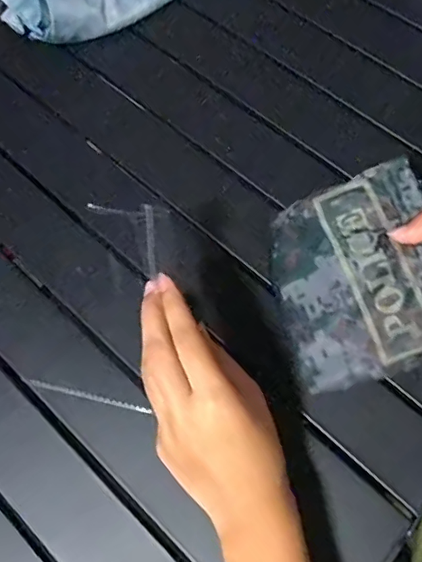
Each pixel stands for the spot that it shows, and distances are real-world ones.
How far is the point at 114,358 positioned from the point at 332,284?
6.70 inches

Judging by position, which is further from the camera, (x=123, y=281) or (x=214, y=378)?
(x=123, y=281)

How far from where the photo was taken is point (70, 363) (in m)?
0.386

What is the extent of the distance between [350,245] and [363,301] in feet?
0.124

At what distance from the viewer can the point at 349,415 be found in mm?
442

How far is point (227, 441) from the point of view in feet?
0.927

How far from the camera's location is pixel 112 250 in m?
0.411

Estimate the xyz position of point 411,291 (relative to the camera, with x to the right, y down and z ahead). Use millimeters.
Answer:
(129, 7, 318)

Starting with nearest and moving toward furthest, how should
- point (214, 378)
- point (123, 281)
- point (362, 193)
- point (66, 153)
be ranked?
point (214, 378), point (362, 193), point (123, 281), point (66, 153)

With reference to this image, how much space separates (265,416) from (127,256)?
172 millimetres

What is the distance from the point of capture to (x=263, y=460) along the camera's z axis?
0.960 feet

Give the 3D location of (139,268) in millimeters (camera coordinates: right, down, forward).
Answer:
(-57, -10, 403)

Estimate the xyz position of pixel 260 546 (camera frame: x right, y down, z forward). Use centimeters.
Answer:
(2.8, 14.6, 28.7)

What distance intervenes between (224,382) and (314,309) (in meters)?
0.089

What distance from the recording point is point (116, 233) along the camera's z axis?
41.6 centimetres

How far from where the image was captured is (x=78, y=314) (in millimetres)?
398

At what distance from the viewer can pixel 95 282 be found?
1.328 ft

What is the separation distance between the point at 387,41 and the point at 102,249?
32.9 cm

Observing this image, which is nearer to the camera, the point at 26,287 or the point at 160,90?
the point at 26,287

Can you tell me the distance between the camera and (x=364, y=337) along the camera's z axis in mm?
328

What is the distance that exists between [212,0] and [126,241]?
0.911 feet

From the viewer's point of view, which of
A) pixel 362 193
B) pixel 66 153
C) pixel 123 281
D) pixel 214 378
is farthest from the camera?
pixel 66 153

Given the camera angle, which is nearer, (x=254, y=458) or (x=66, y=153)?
(x=254, y=458)
